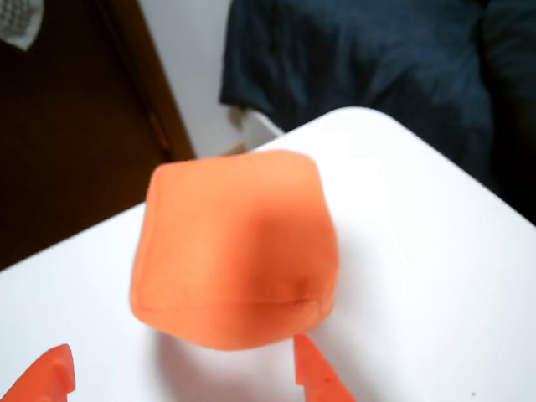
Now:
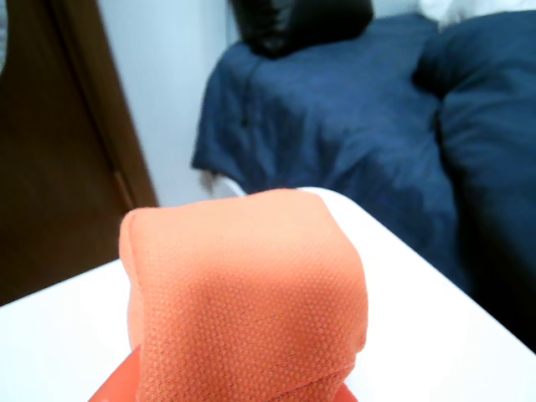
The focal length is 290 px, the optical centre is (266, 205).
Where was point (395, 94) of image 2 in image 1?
[435, 2]
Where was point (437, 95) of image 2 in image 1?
[480, 3]
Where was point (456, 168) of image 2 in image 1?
[496, 80]
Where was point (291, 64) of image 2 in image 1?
out of view
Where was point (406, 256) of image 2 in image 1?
[442, 158]
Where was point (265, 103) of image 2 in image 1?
[294, 24]
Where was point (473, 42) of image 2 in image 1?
out of view
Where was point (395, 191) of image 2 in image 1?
[432, 108]
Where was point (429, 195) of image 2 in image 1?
[467, 110]
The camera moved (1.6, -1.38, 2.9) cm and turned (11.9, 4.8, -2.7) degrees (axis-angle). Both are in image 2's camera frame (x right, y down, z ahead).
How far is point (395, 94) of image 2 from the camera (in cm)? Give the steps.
Same point in image 1: (435, 2)
Lens distortion: small
Without the rotation = (435, 2) rotated by (-11.9, -4.8, 2.7) degrees = (395, 94)
Parallax in x = 395 - 395 = 0 px, too small to triangulate
Estimated depth: about 44.1 cm
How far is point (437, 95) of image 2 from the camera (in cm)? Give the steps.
Same point in image 1: (480, 3)
Lens distortion: small
Without the rotation = (480, 3) rotated by (-11.9, -4.8, 2.7) degrees = (432, 98)
Parallax in x = 432 - 437 = -5 px, too small to triangulate
Estimated depth: about 41.5 cm
